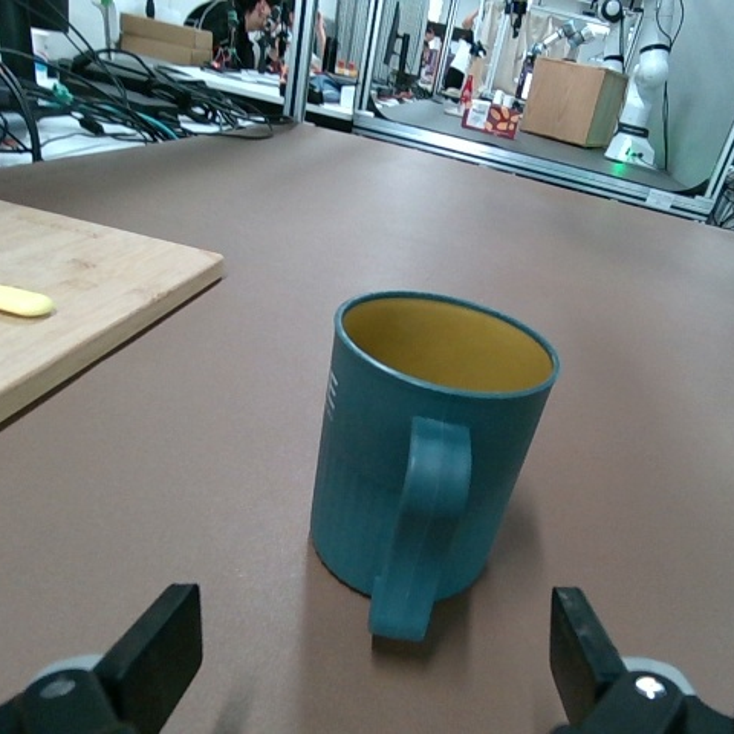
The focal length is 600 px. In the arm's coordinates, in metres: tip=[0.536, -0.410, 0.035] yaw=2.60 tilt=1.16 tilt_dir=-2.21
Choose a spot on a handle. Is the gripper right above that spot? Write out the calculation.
Handle: pixel (439, 450)
Spot straight below the gripper: (355, 693)
Error right in the picture ≈ 0.011 m
Error up in the picture ≈ 0.023 m
Picture right, in the arm's axes = (cos(yaw), sin(yaw)) = (cos(2.60), sin(2.60)) = (-0.857, 0.516)
Picture up, in the arm's axes = (-sin(yaw), cos(yaw)) = (-0.516, -0.857)
Move = error right × picture right + error up × picture up = 0.011 × (-0.857, 0.516) + 0.023 × (-0.516, -0.857) = (-0.021, -0.014) m
New position = tip + move = (0.536, -0.410) + (-0.021, -0.014) = (0.515, -0.424) m
Distance to move = √((-0.021)² + (-0.014)²) = 0.025 m
Lined up (within 0.02 m)? 0.025 ≥ 0.02, so no
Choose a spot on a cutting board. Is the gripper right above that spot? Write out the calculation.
Cutting board: pixel (110, 282)
Spot straight below the gripper: (355, 693)
Error right in the picture ≈ -0.180 m
Error up in the picture ≈ 0.245 m
Picture right, in the arm's axes = (cos(yaw), sin(yaw)) = (cos(2.60), sin(2.60)) = (-0.857, 0.516)
Picture up, in the arm's axes = (-sin(yaw), cos(yaw)) = (-0.516, -0.857)
Move = error right × picture right + error up × picture up = -0.180 × (-0.857, 0.516) + 0.245 × (-0.516, -0.857) = (0.028, -0.303) m
New position = tip + move = (0.536, -0.410) + (0.028, -0.303) = (0.564, -0.713) m
Distance to move = √(0.028² + (-0.303)²) = 0.304 m
Lined up (within 0.02 m)? 0.304 ≥ 0.02, so no
